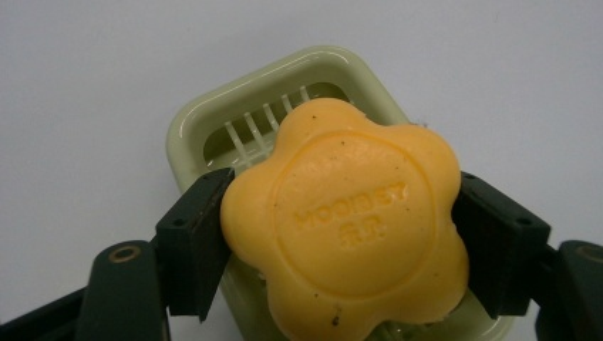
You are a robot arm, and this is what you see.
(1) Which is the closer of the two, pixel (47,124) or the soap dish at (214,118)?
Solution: soap dish at (214,118)
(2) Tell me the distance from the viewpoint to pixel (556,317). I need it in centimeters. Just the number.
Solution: 6.1
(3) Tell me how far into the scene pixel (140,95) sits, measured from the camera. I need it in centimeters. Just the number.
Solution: 15.4
